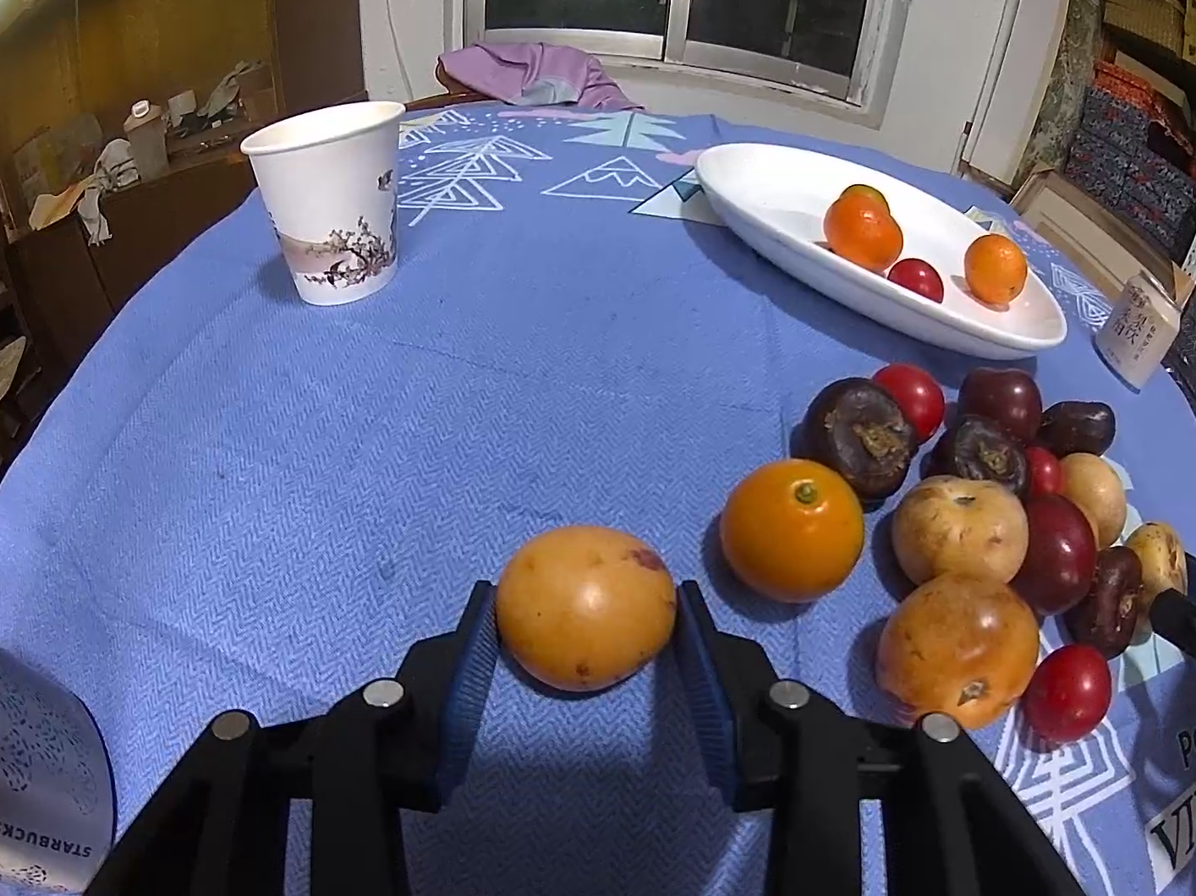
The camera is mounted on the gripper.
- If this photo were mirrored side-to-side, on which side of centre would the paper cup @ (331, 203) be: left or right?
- right
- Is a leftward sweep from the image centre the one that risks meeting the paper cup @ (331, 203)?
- yes
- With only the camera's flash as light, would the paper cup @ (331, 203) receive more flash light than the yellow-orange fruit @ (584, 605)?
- no
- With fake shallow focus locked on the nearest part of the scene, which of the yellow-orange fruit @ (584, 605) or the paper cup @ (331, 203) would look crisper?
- the yellow-orange fruit
